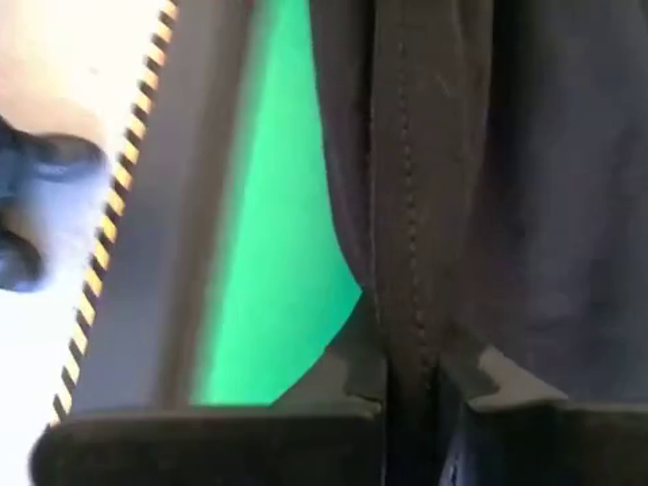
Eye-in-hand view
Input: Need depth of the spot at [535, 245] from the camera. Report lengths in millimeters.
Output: 162 mm
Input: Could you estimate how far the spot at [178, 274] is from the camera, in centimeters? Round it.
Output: 17 cm
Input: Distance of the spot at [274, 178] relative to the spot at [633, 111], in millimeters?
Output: 149 mm
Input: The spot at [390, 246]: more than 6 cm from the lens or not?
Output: yes
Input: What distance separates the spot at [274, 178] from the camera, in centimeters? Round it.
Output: 18 cm
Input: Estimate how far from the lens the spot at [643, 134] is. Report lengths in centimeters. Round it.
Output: 17 cm
